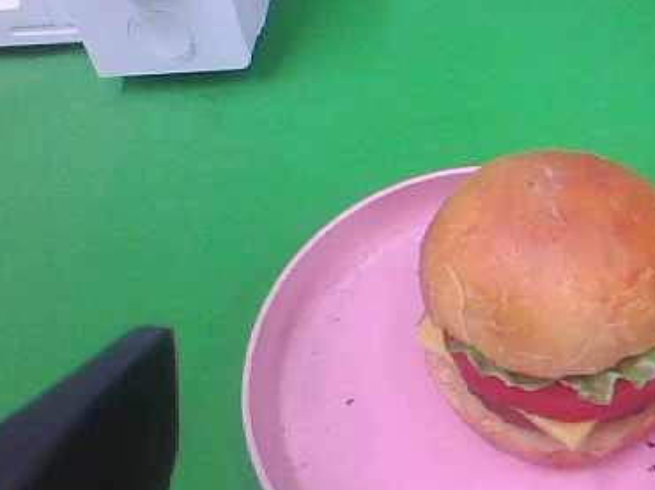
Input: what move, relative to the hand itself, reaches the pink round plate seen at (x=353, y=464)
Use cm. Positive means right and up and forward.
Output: (-3.3, -18.1, 20.6)
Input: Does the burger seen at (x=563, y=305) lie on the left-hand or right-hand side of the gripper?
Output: right
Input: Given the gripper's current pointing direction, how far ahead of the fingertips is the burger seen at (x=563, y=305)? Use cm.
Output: 18.2
